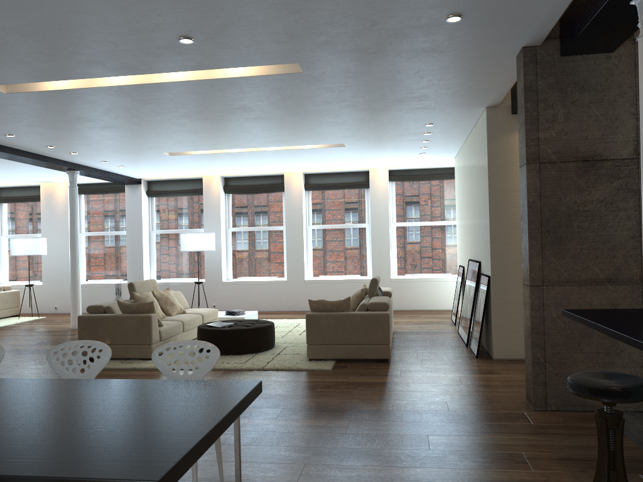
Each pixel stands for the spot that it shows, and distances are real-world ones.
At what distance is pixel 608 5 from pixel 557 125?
113 cm

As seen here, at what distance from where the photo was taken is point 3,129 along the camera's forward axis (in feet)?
23.4

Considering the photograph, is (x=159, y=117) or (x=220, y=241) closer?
(x=159, y=117)

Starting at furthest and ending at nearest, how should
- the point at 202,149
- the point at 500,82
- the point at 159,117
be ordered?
the point at 202,149 → the point at 159,117 → the point at 500,82

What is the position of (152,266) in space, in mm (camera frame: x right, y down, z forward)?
(-3886, 586, 12834)

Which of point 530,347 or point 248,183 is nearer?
point 530,347

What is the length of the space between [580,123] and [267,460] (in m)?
3.54

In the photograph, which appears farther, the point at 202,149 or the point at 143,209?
the point at 143,209

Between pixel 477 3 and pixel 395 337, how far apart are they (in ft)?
18.1

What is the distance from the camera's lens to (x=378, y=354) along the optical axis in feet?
21.5

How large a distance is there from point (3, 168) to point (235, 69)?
23.9ft

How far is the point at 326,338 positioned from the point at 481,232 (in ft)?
8.09

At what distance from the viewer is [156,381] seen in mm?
2820

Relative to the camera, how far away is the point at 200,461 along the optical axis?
144 inches

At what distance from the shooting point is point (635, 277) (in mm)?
4456

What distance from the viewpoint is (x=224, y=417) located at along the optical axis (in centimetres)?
219

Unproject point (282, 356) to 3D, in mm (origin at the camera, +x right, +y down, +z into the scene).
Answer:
(-484, 1453, 6986)

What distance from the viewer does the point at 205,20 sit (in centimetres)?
390

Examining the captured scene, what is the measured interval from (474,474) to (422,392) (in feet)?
6.12

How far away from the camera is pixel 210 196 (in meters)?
12.3

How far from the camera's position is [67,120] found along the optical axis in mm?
6762

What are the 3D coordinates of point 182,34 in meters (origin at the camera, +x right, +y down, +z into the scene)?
(-1.04, -1.54, 4.15)

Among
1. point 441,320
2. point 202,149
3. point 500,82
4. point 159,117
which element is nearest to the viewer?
point 500,82
